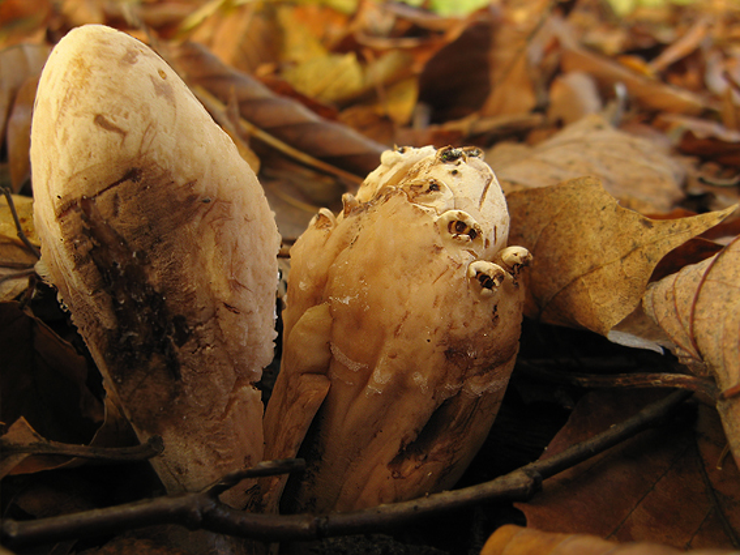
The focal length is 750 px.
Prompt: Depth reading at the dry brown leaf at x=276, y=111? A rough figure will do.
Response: About 20 cm.

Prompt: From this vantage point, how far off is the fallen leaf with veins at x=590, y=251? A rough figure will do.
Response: About 14 cm.

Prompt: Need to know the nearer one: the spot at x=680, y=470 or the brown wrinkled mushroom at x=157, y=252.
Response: The brown wrinkled mushroom at x=157, y=252.

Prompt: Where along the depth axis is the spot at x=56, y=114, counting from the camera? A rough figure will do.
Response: About 10 cm.

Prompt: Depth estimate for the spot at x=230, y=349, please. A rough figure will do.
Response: About 11 cm.

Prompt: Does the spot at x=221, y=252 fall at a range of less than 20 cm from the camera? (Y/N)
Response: Y.

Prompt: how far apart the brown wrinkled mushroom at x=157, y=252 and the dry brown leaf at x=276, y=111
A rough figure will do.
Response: About 10 cm.

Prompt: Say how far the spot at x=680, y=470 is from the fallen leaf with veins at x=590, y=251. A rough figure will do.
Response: About 4 cm.

